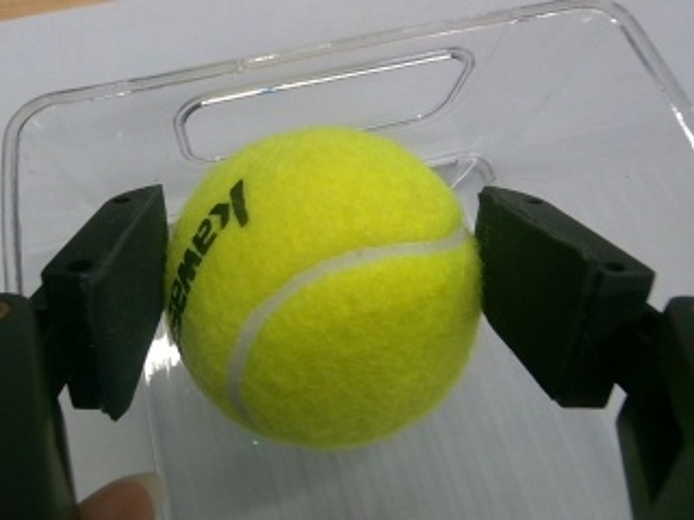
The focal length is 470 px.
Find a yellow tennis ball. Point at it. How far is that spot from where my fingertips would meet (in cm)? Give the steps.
Where the fingertips would meet: pixel (311, 239), depth: about 10.8 cm
Yellow tennis ball: pixel (324, 289), depth: about 6.6 cm
Forward = object depth - fingertip depth = 6.6 - 10.8 = -4.2 cm
Right of the fingertips: about 0.0 cm
Down from the fingertips: about 0.9 cm
Distance = sqrt(forward^2 + right^2 + down^2) = sqrt((-4.2)^2 + 0.0^2 + 0.9^2) = 4.3 cm
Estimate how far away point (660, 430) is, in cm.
6.7
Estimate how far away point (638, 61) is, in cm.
12.0
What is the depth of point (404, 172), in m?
0.076
